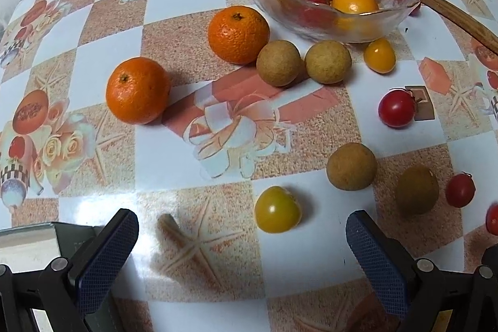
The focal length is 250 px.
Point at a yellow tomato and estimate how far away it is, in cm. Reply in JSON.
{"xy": [277, 212], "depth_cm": 10.6}
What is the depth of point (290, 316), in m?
0.105
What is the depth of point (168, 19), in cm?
17.1
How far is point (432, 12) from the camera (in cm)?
15.8
